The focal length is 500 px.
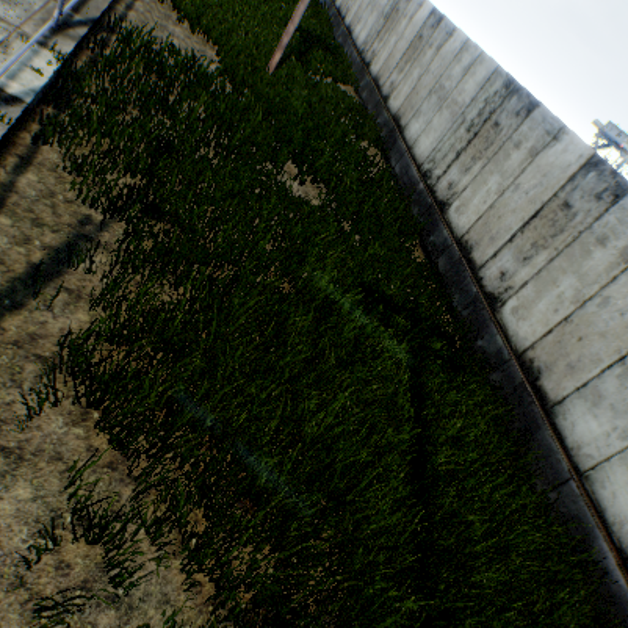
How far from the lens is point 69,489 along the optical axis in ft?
12.4

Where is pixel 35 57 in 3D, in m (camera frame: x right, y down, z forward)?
(-4.12, -3.73, 7.93)

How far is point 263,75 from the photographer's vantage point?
14.3 m

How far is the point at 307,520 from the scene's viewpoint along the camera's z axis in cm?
421

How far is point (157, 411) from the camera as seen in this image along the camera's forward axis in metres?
4.74

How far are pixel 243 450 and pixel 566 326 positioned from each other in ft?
19.8

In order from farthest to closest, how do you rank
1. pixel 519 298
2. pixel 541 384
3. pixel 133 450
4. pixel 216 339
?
pixel 519 298, pixel 541 384, pixel 216 339, pixel 133 450

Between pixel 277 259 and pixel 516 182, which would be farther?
pixel 516 182

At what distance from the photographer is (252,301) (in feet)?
19.7

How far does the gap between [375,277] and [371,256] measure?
1032 millimetres

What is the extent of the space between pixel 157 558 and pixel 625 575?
19.0 ft

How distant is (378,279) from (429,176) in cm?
579

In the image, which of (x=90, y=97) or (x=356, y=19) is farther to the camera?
(x=356, y=19)

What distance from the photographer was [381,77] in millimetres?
19395

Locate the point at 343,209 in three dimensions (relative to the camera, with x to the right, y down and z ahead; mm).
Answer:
(618, -2107, 10749)

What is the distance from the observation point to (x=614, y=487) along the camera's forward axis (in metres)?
6.47

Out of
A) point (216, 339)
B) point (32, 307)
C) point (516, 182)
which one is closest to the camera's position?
point (32, 307)

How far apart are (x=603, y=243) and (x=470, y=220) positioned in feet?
11.7

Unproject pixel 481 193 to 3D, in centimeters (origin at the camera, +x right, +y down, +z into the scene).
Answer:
(372, -260, 1155)

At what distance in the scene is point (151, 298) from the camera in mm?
5358

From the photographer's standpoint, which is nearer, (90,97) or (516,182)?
(90,97)

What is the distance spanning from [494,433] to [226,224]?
16.6 ft

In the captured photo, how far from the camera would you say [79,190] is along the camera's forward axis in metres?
6.30
